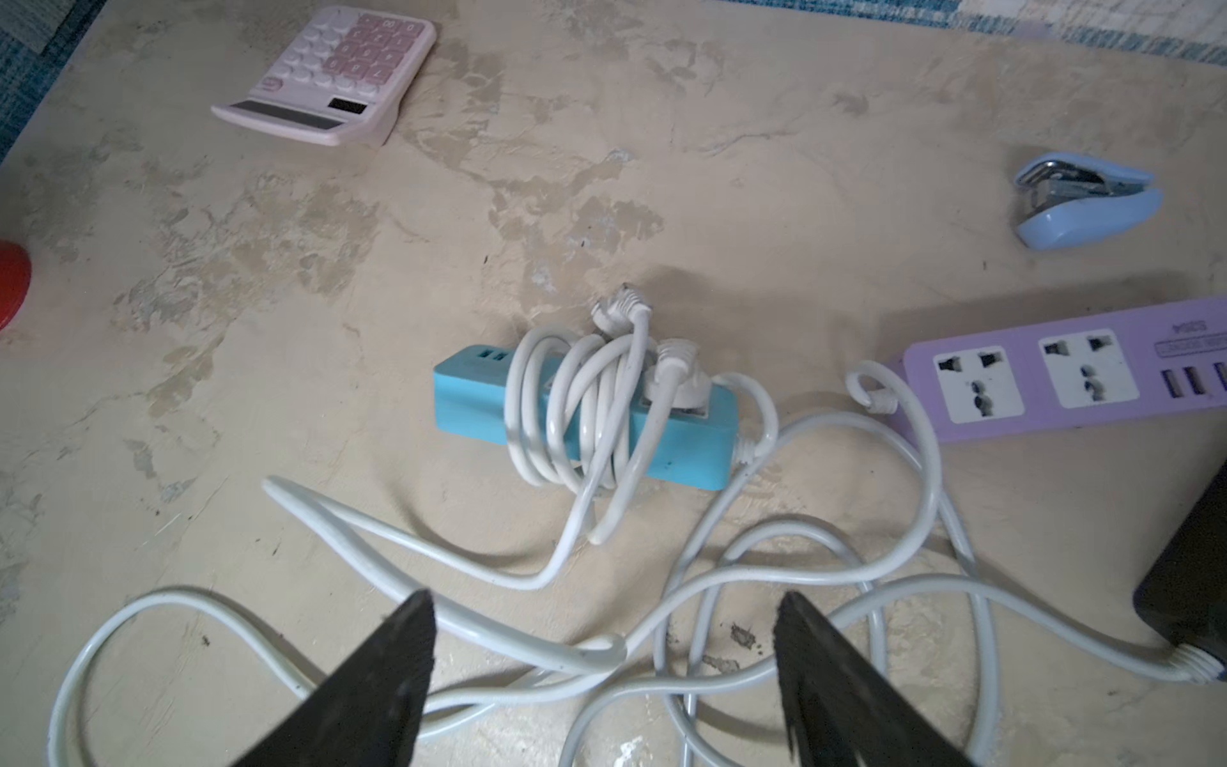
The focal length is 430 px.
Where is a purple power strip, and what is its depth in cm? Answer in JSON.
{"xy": [990, 395], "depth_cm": 21.7}
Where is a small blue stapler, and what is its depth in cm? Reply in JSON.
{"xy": [1088, 198], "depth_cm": 23.5}
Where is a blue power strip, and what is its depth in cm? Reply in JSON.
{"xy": [692, 459], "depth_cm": 20.5}
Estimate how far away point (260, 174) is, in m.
0.362
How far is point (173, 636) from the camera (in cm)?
28.2
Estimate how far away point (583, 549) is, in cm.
25.7
